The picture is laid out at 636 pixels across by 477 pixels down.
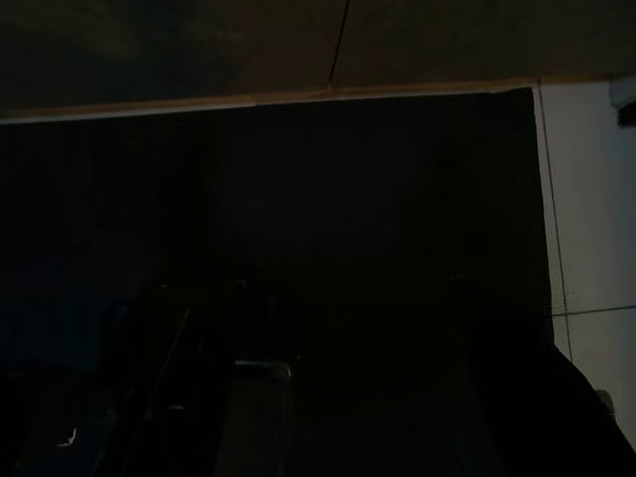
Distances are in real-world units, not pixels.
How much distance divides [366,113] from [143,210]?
0.397 meters

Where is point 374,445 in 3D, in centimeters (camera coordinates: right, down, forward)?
(8.9, 33.7, 63.1)

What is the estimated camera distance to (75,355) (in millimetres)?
623

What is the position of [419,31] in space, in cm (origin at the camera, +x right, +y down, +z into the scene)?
(12.1, -23.8, 47.3)

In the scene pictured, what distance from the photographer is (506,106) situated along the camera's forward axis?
684mm

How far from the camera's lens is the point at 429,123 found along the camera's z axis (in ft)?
2.212

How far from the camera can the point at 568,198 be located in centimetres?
67.4

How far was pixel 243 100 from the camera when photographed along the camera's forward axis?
24.90 inches

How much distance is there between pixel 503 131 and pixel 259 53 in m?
0.435

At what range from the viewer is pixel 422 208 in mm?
666

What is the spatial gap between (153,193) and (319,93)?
311mm

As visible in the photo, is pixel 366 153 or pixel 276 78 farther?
pixel 366 153

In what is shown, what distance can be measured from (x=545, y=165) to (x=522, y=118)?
3.50 inches

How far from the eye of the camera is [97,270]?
0.639 meters

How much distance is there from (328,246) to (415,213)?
15.6cm

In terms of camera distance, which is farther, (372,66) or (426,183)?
(426,183)

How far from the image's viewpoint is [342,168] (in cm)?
66.4

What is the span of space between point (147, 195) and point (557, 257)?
27.00 inches

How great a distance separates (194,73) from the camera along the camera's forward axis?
520mm

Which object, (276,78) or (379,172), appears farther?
(379,172)

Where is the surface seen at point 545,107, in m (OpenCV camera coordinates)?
(0.388, -0.213, 0.683)
